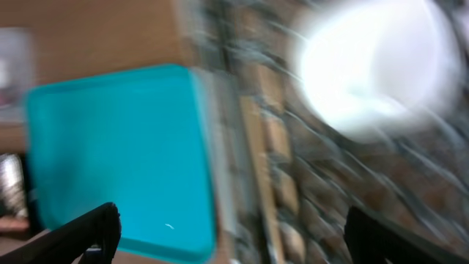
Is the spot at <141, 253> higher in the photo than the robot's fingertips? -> No
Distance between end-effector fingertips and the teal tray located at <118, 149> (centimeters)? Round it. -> Roughly 37 cm
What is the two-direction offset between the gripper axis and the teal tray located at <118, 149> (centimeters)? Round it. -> Left 20 cm and down 13 cm
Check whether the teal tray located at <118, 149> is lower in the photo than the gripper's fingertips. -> No
